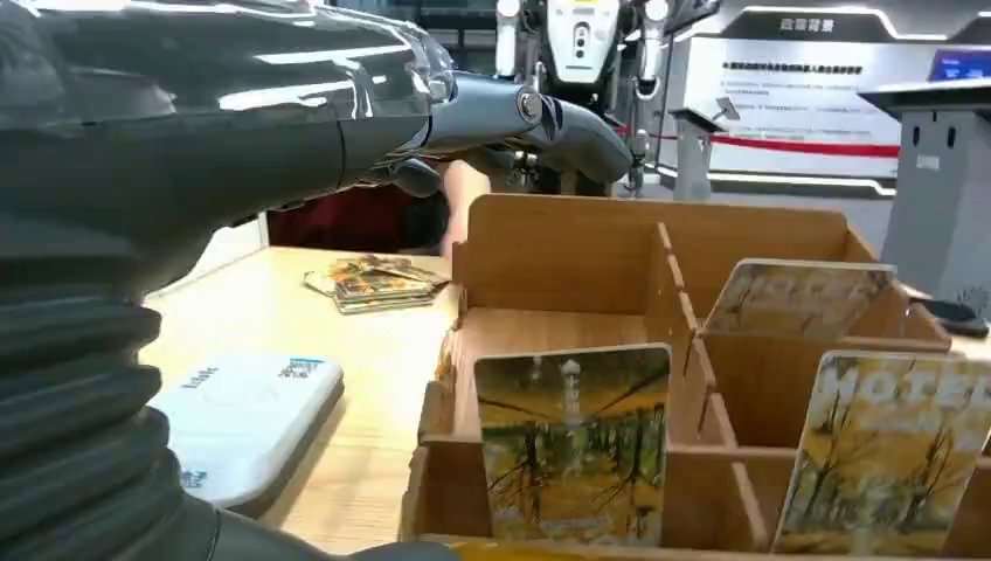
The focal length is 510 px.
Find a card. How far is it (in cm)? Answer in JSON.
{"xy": [569, 403], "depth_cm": 14.4}
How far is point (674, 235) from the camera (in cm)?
25.8
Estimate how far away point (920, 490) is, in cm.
15.6
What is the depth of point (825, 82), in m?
5.795
